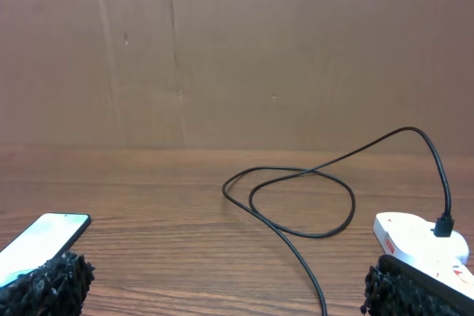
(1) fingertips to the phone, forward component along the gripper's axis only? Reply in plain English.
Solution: Still 234 millimeters.
